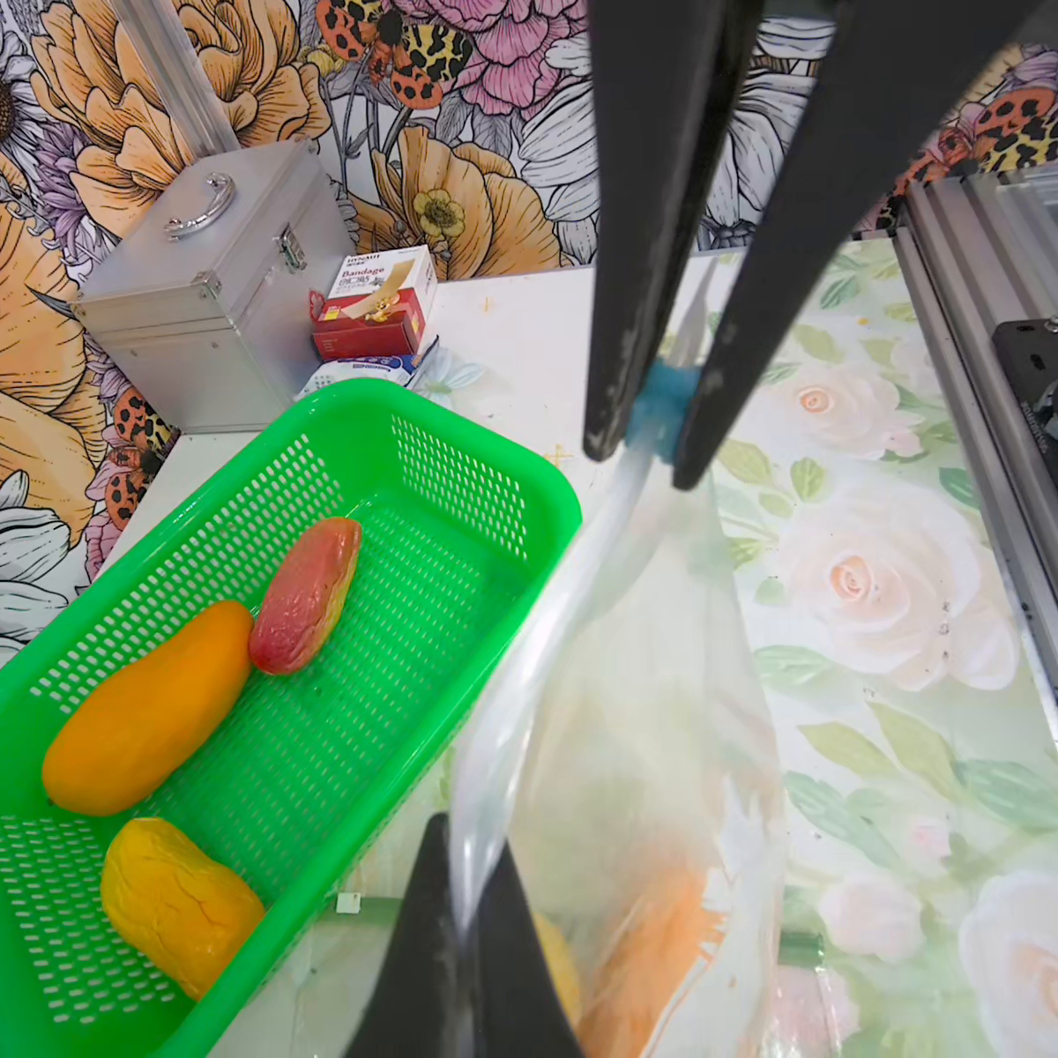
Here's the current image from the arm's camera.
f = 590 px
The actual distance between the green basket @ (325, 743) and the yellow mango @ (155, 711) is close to 111mm.
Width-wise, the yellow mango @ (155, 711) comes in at 71mm.
